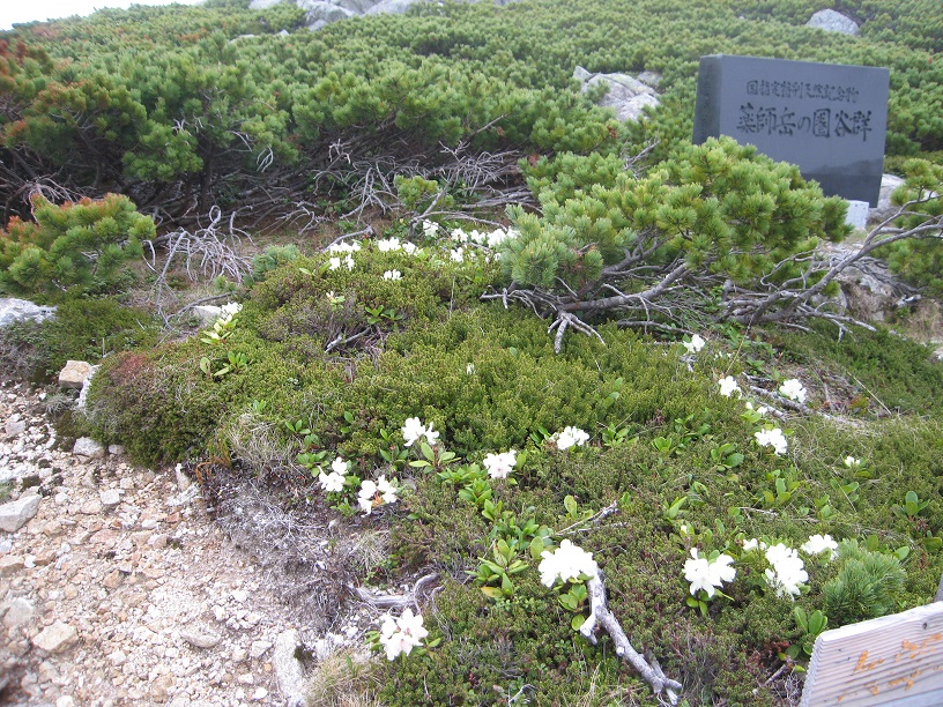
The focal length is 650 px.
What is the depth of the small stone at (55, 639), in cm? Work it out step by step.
Endpoints: (32, 638), (78, 638)
True size ≈ 17.0 cm
Size in the image = 78 − 32 = 46 px
Distance from the camera = focal length × true size / size in the image = 650 × 17.0 / 46 = 240.2 cm
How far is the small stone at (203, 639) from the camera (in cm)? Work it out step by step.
Endpoints: (181, 638), (221, 639)
True size ≈ 15.3 cm
Size in the image = √((221 − 181)² + (639 − 638)²) = 40 px
Distance from the camera = focal length × true size / size in the image = 650 × 15.3 / 40 = 248.6 cm
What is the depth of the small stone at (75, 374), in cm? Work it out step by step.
Endpoints: (58, 374), (89, 374)
True size ≈ 17.6 cm
Size in the image = 89 − 58 = 31 px
Distance from the camera = focal length × true size / size in the image = 650 × 17.6 / 31 = 369.0 cm
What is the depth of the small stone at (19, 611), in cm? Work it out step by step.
Endpoints: (0, 612), (35, 612)
True size ≈ 13.3 cm
Size in the image = 35 − 0 = 35 px
Distance from the camera = focal length × true size / size in the image = 650 × 13.3 / 35 = 247.0 cm
